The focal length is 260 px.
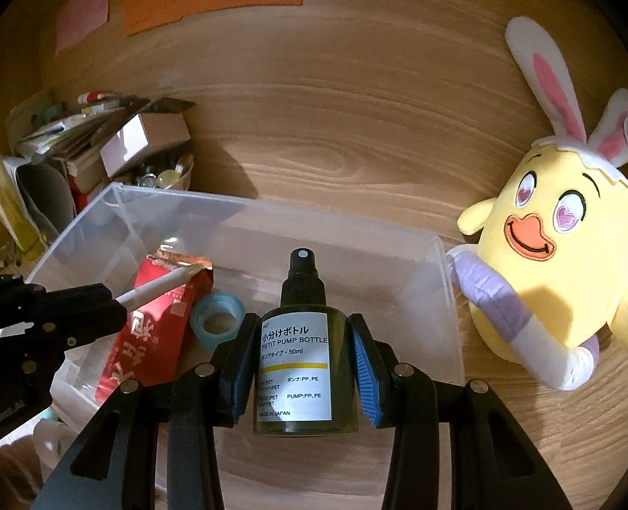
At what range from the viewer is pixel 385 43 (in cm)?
14.9

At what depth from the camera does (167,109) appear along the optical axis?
19.3 centimetres

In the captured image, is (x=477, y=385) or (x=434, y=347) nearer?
(x=477, y=385)

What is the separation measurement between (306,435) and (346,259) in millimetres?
123

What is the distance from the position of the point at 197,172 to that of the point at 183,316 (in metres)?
0.188

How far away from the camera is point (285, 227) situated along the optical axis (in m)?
0.164

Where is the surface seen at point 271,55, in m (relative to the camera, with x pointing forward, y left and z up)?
(0.172, 0.034, 0.173)

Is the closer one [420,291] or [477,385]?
[477,385]

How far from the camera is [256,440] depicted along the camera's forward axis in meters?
0.123

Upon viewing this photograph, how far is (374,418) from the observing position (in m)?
0.067

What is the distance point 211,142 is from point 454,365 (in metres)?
0.284

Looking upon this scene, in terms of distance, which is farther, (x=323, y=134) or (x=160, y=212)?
(x=323, y=134)

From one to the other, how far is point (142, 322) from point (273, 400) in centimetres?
12.8

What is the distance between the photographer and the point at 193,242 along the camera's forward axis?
0.188 meters

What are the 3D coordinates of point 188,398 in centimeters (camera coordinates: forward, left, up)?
(6.0, 3.6, -4.2)

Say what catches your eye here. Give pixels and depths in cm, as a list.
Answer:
- bin [452,315]: 11.3 cm

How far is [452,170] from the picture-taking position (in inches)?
8.31

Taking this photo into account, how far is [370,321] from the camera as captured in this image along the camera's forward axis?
0.190 meters
